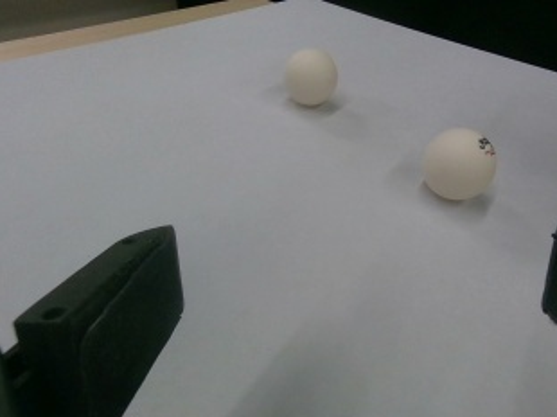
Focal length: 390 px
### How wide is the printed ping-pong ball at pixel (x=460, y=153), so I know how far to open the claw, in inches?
1.4 inches.

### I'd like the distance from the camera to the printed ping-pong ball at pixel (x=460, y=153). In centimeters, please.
20.0 centimeters.

